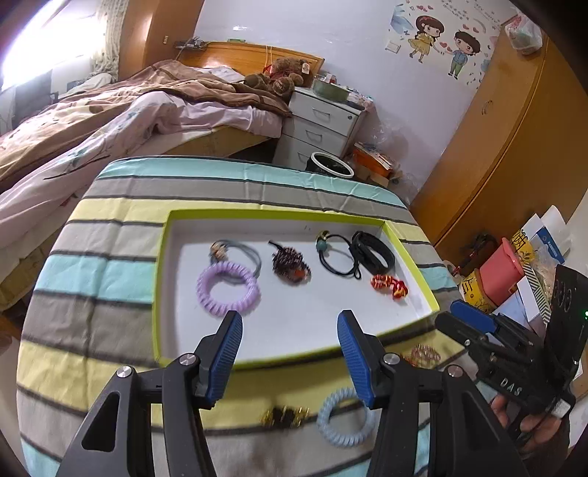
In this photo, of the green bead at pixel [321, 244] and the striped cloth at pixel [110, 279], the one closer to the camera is the striped cloth.
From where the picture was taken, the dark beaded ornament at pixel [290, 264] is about 21.8 centimeters away.
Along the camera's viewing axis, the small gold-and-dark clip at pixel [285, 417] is 13.2 centimeters out.
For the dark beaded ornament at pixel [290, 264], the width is 3.1 centimeters.
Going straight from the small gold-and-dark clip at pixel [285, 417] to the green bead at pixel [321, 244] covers 18.6 centimeters.
